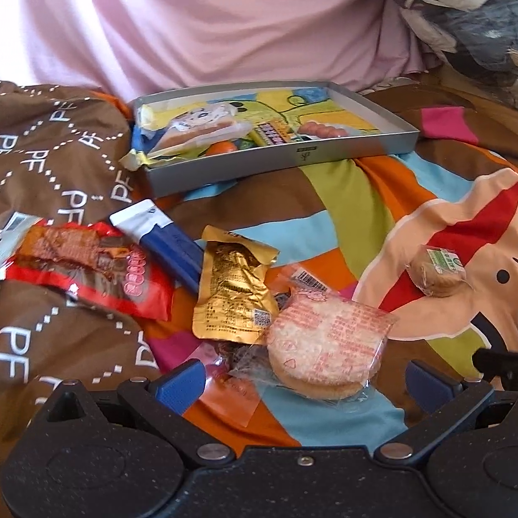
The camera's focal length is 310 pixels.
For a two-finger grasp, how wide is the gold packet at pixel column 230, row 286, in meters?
0.051 m
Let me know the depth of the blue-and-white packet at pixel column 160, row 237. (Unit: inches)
8.8 in
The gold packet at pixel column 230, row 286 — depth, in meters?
0.215 m
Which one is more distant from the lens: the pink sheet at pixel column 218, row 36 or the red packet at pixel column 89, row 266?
The pink sheet
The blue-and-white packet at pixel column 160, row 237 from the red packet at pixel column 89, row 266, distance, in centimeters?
6.3 cm
